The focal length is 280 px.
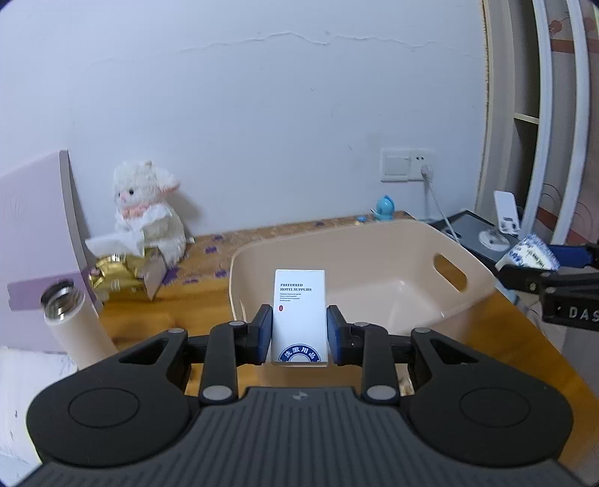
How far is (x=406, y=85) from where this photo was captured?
1.948 ft

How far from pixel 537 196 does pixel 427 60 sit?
506 millimetres

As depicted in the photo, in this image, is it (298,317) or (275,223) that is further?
(275,223)

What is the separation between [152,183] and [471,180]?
0.911 m

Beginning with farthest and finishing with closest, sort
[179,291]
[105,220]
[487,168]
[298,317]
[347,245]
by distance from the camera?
1. [487,168]
2. [105,220]
3. [179,291]
4. [347,245]
5. [298,317]

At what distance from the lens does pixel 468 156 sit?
2.403ft

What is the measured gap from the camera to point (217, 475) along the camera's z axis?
34 mm

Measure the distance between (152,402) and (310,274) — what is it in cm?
12.4

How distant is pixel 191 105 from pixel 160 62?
130 millimetres

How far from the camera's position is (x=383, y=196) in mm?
733

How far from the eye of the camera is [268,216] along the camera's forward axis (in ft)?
2.258

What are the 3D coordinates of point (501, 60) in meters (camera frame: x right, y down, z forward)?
(0.641, -0.582, 0.563)

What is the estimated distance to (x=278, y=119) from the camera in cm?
58.2

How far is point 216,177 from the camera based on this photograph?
61.2 centimetres

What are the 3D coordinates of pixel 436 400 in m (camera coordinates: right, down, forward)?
(0.032, 0.037, 0.052)

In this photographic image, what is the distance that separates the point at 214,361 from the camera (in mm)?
74

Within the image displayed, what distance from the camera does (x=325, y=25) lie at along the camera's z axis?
48.9cm

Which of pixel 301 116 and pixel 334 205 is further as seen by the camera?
pixel 334 205

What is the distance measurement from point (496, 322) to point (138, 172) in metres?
0.702

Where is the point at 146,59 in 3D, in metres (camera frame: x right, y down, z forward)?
(-0.334, -0.400, 0.439)

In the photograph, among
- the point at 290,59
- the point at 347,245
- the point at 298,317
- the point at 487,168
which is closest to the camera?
the point at 298,317

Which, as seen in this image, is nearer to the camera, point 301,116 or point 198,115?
point 198,115

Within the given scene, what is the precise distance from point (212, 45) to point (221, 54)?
3.0cm
